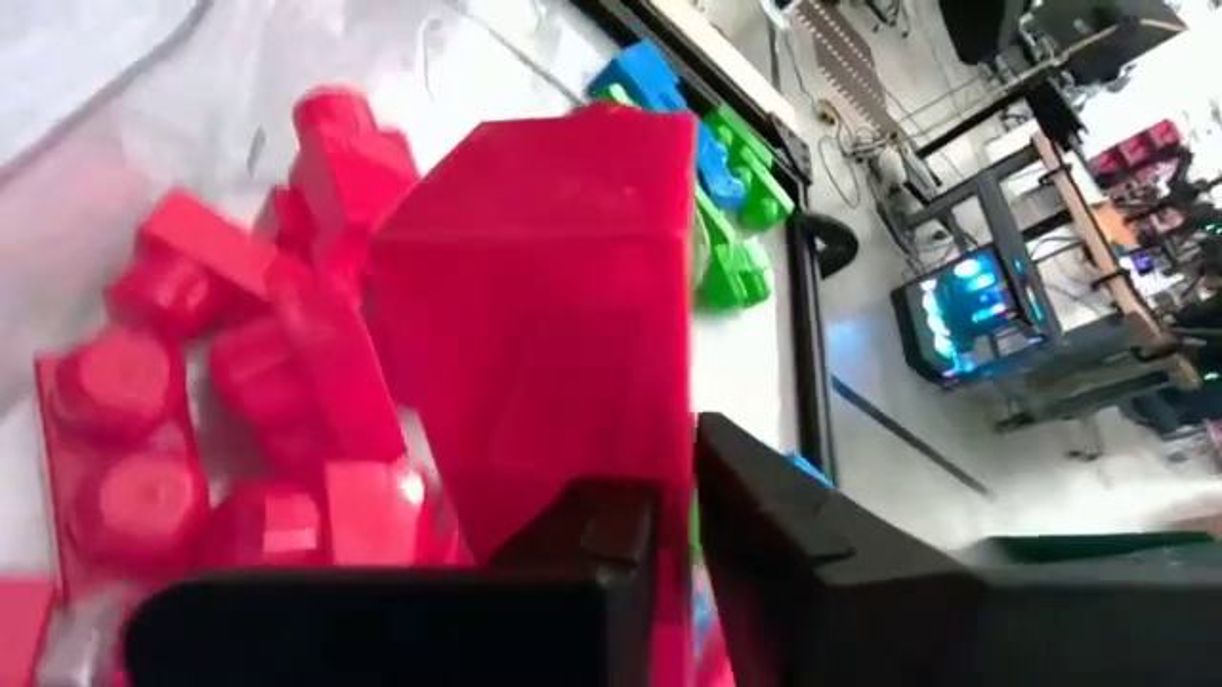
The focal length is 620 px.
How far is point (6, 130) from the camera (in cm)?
20.2
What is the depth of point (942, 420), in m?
3.00
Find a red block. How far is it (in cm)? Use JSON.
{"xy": [527, 279], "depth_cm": 6.8}
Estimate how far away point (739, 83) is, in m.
0.65
